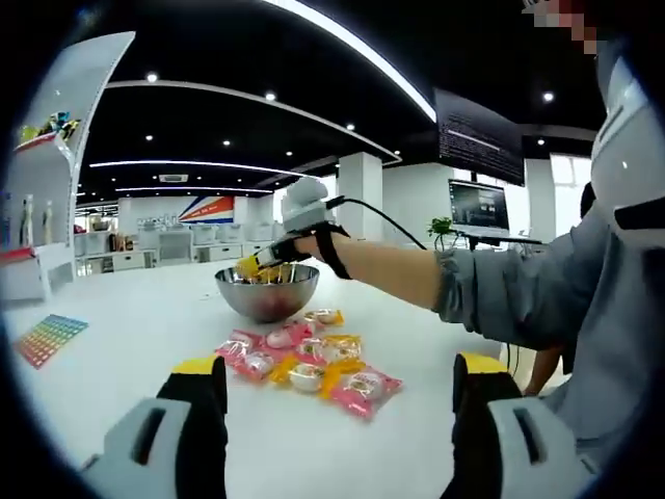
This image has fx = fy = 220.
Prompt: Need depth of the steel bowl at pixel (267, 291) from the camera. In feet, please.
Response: 1.0

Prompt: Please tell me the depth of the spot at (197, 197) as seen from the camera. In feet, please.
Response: 19.1

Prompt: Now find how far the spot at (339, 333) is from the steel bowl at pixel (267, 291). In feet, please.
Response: 0.4

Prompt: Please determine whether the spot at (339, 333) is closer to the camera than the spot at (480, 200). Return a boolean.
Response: true

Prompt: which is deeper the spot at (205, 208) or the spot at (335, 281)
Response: spot at (205, 208)

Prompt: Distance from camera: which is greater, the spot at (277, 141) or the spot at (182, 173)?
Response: spot at (182, 173)

